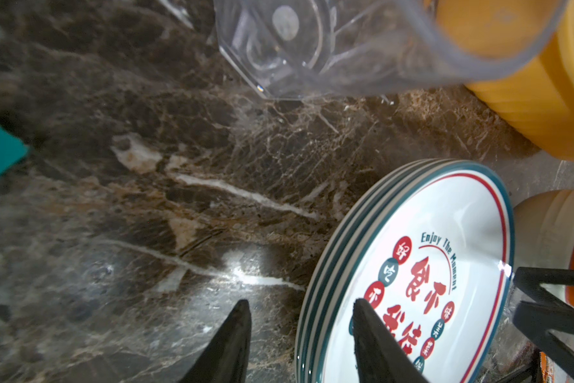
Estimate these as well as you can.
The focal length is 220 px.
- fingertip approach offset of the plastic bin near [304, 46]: 72 mm
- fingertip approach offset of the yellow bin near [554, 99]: 97 mm
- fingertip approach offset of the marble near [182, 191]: 28 mm
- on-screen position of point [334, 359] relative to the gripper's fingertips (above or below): below
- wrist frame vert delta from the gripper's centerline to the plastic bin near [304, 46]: up: 100 mm
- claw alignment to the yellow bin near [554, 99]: right: 178 mm, up: 72 mm
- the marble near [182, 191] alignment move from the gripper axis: left: 53 mm, up: 42 mm
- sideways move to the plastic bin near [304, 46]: right: 4 mm
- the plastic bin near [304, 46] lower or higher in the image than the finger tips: higher
